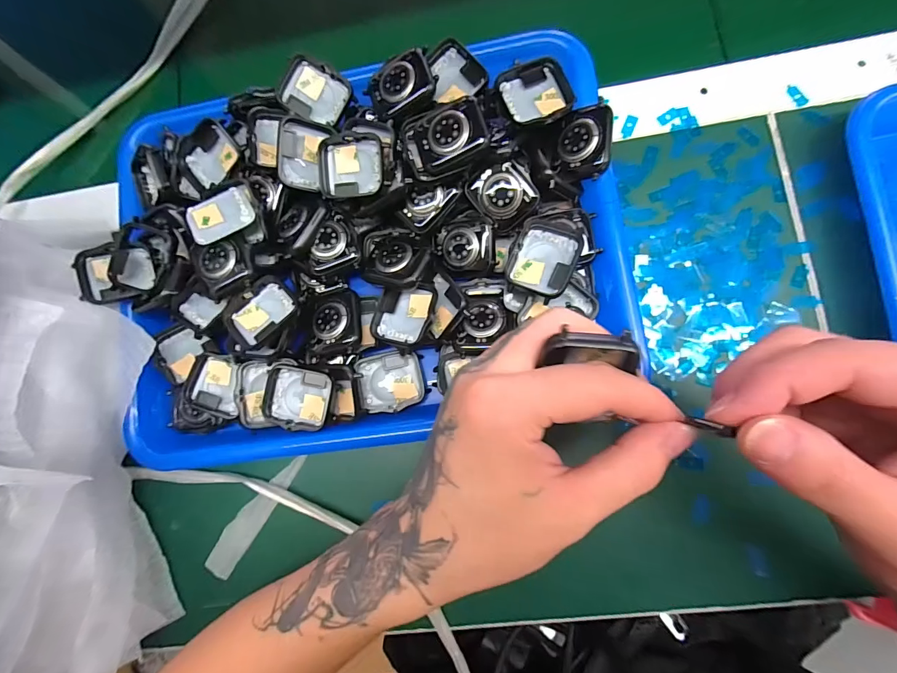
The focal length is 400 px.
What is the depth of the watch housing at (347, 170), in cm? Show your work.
Opposite edges: (352, 133), (352, 198)
Actual size ≈ 4.1 cm
Apparent size = 198 − 133 = 65 px
Depth = focal length × actual size ÷ apparent size = 400 × 4.1 ÷ 65 = 25.2 cm
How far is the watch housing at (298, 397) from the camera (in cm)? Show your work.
Opposite edges: (263, 397), (331, 397)
Actual size ≈ 4.3 cm
Apparent size = 331 − 263 = 68 px
Depth = focal length × actual size ÷ apparent size = 400 × 4.3 ÷ 68 = 25.3 cm
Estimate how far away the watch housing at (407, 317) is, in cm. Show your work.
Opposite edges: (372, 318), (430, 318)
Actual size ≈ 3.7 cm
Apparent size = 430 − 372 = 58 px
Depth = focal length × actual size ÷ apparent size = 400 × 3.7 ÷ 58 = 25.5 cm
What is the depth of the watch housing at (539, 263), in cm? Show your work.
Opposite edges: (562, 219), (535, 294)
Actual size ≈ 4.8 cm
Apparent size = √((562 − 535)² + (294 − 219)²) = 80 px
Depth = focal length × actual size ÷ apparent size = 400 × 4.8 ÷ 80 = 24.0 cm
